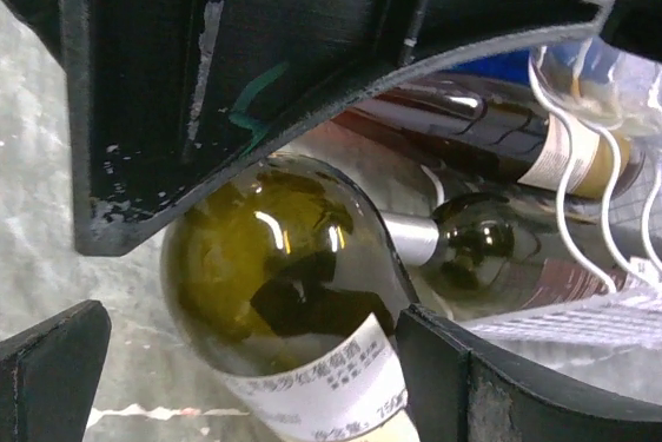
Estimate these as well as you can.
Q1. Is the wine rack at <657, 309> positioned less than 50 cm from the arm's fingertips?
A: Yes
B: No
A1. A

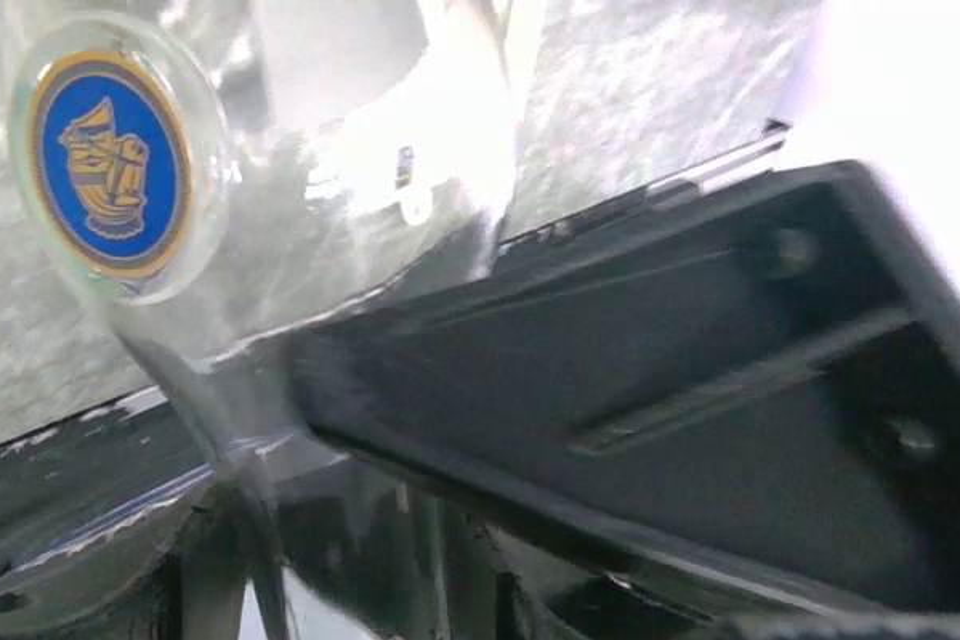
Q2. Is the round blue emblem at <103, 156> positioned less than 20 cm from the arm's fingertips?
A: No
B: Yes
A2. B

